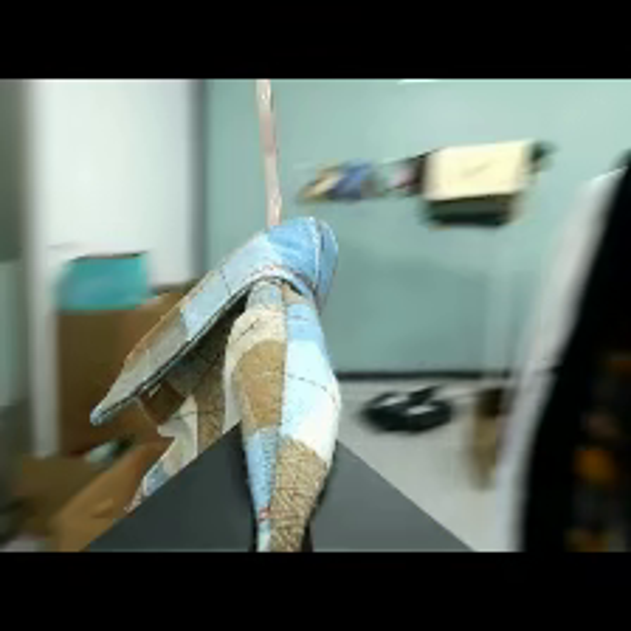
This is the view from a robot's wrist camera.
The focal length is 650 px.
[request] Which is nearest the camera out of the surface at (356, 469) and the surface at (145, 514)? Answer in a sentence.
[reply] In the comparison between the surface at (356, 469) and the surface at (145, 514), the closer to the camera is the surface at (145, 514).
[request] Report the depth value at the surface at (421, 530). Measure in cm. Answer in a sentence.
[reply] The picture puts the surface at (421, 530) at a depth of 14.6 cm.
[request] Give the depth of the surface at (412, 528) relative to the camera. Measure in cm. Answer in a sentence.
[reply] The camera is separated from the surface at (412, 528) by 14.7 cm.
